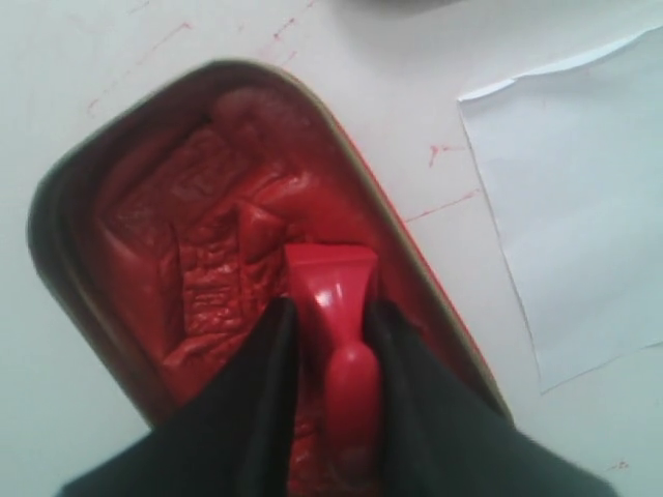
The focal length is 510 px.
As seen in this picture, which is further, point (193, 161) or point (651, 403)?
point (651, 403)

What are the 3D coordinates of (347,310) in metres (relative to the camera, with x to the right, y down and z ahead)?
(0.004, 0.017, 0.108)

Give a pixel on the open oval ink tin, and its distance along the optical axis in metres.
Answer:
(73, 260), 0.157 metres

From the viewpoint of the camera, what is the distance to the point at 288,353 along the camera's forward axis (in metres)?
0.10

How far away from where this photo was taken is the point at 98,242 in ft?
0.50

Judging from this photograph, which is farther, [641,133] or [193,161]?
[641,133]

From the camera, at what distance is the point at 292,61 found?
0.558 ft

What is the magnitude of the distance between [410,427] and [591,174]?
0.15 m

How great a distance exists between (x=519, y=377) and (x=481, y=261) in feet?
0.16

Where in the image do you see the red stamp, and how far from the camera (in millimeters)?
(333, 276), 113 millimeters

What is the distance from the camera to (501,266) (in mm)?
189

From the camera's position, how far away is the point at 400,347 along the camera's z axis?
100 millimetres

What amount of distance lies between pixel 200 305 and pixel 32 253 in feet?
0.19

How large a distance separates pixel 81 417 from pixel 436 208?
142mm

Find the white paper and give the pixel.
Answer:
(581, 196)

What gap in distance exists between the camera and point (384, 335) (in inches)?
4.14

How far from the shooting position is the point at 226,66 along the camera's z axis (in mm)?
163

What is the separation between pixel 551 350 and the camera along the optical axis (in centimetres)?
19.7

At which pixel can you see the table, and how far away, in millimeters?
(444,206), 183 millimeters

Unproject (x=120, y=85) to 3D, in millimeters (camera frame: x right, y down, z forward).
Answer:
(-66, -45, 164)

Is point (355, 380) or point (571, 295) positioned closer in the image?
point (355, 380)
